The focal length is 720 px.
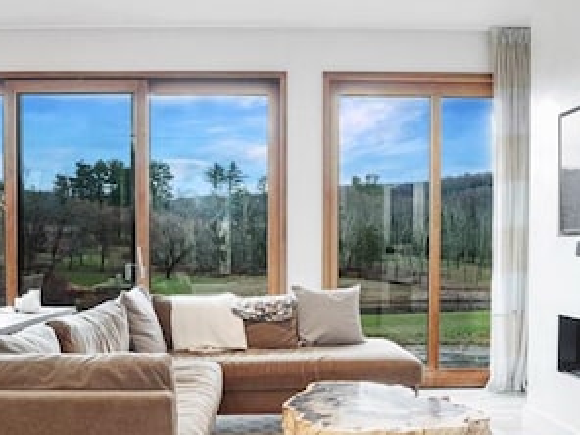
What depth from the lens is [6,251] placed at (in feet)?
18.9

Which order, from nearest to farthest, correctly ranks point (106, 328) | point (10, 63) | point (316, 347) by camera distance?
point (106, 328) → point (316, 347) → point (10, 63)

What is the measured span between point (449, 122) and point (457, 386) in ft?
7.11

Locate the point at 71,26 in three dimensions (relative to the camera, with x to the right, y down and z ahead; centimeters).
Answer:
(-171, -148, 572)

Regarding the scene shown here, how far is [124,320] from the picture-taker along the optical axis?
404 centimetres

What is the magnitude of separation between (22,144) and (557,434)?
446 centimetres

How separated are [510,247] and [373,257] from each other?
107cm

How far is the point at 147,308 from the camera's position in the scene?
4.59m

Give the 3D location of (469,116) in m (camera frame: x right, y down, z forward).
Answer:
(1.46, -0.82, 6.09)

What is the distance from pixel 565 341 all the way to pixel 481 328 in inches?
69.7

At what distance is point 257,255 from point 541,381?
94.2 inches

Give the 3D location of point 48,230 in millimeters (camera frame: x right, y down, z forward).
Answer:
(-1960, 106, 5792)

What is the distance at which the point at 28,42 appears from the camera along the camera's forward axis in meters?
5.75

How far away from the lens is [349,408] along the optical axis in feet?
10.4

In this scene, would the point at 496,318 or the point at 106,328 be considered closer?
the point at 106,328

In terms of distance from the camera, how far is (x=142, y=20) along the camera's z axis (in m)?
5.60

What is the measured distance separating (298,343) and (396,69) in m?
2.40

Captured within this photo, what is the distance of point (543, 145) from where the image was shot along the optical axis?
4.52 m

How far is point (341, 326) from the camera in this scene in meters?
4.89

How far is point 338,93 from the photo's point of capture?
594 centimetres

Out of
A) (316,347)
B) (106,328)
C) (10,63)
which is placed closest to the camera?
(106,328)

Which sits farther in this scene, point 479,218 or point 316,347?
point 479,218

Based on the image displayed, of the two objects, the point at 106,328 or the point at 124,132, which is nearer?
the point at 106,328
